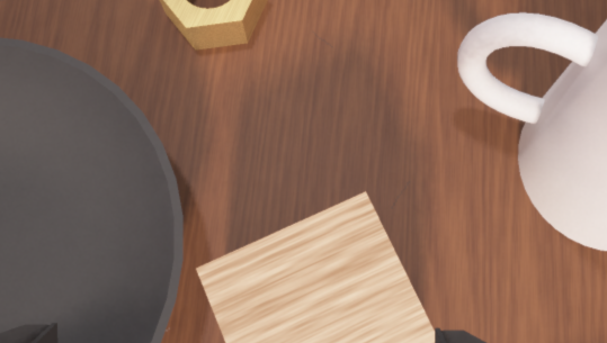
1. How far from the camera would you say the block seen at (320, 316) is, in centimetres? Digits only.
20.0
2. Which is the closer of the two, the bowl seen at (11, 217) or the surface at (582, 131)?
surface at (582, 131)
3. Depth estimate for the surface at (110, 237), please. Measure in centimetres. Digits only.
26.0
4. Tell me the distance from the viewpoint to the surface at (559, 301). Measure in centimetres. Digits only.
25.4
